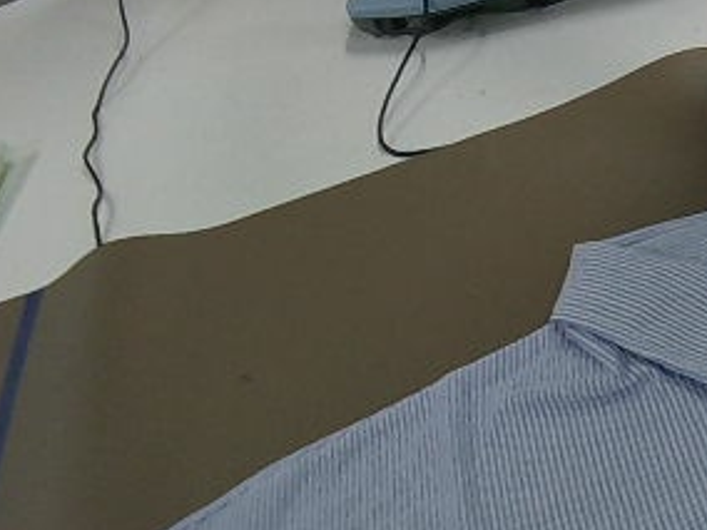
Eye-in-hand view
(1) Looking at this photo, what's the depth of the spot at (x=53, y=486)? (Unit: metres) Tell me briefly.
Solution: The spot at (x=53, y=486) lies at roughly 0.483 m from the camera.
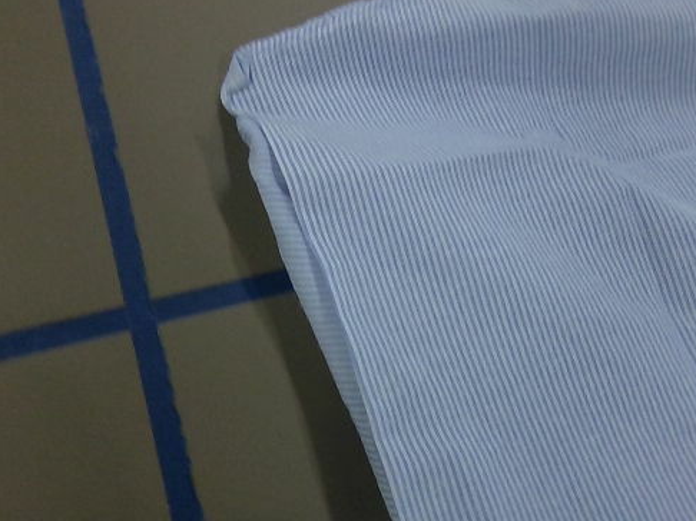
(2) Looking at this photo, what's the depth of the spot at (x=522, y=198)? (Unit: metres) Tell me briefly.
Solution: The spot at (x=522, y=198) lies at roughly 0.249 m from the camera.
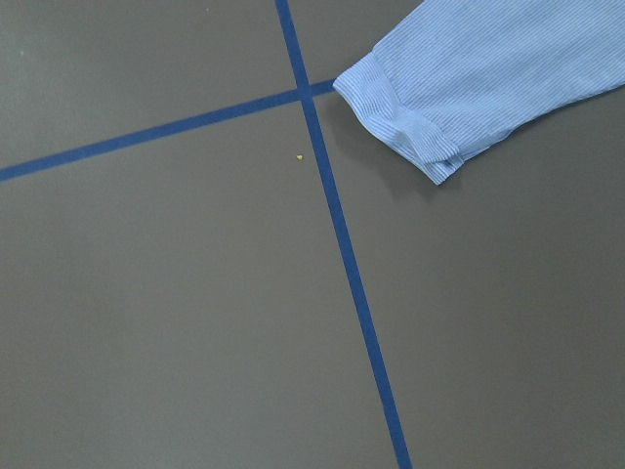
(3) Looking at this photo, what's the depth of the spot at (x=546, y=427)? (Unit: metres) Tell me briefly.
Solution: The spot at (x=546, y=427) lies at roughly 0.352 m from the camera.
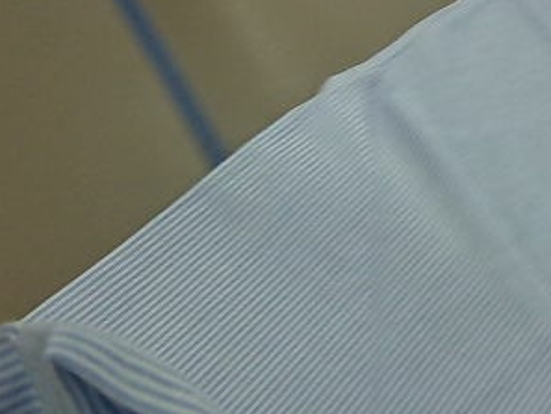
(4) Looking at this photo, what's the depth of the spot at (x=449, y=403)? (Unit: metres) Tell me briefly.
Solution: The spot at (x=449, y=403) lies at roughly 0.309 m from the camera.
